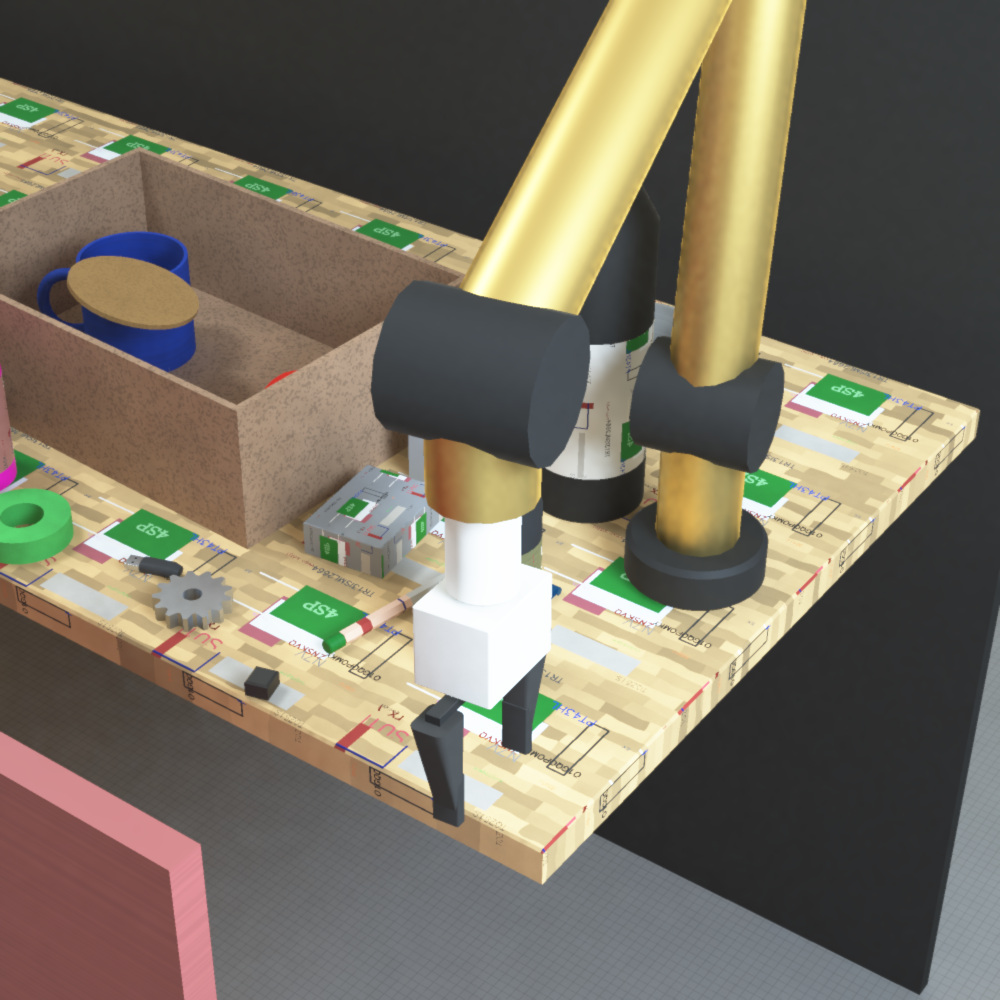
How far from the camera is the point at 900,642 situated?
6.338ft

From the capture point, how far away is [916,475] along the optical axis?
1.561 metres

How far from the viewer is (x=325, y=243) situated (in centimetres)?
165.1

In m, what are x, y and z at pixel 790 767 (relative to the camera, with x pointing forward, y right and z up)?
(2.101, 0.307, -0.283)

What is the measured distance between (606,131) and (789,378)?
68.2cm

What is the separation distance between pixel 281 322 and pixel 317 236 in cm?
11.0

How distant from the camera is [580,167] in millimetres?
1015

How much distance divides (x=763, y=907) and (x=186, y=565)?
102.4 centimetres

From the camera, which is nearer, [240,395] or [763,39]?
[763,39]

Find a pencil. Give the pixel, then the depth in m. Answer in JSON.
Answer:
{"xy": [378, 617], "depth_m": 1.386}

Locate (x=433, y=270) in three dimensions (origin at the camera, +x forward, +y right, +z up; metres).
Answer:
(1.582, -0.053, 0.183)

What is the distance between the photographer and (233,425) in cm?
140.9

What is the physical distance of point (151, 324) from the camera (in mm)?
1543

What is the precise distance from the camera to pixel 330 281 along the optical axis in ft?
5.474

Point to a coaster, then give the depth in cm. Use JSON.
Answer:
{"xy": [132, 292], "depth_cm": 157.5}

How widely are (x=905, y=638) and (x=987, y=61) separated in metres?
0.587

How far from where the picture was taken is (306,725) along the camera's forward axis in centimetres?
130.6

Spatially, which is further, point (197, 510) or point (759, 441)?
point (197, 510)

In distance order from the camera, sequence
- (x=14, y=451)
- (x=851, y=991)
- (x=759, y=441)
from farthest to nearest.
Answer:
(x=851, y=991) > (x=14, y=451) > (x=759, y=441)
